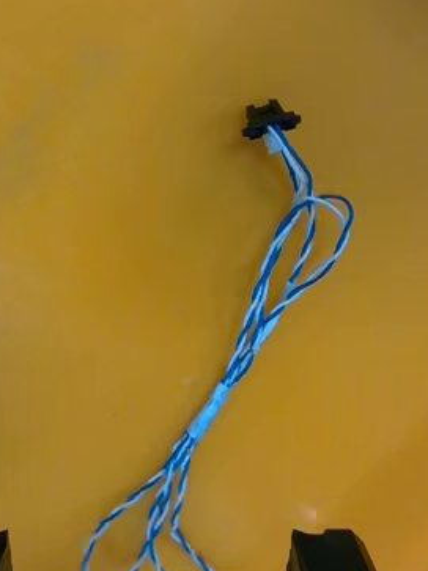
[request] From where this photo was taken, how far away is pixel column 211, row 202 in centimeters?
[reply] 17.4
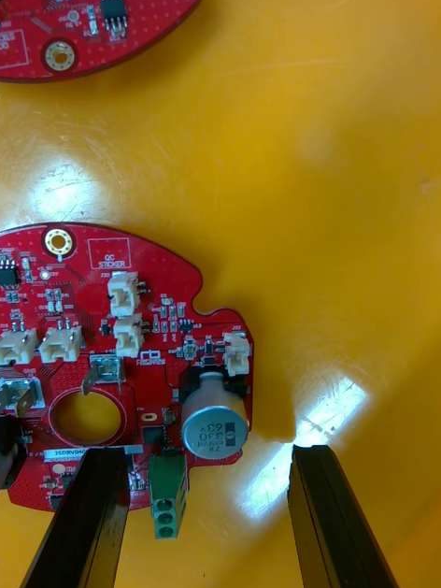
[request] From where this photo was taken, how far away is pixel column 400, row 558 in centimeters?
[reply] 12.6
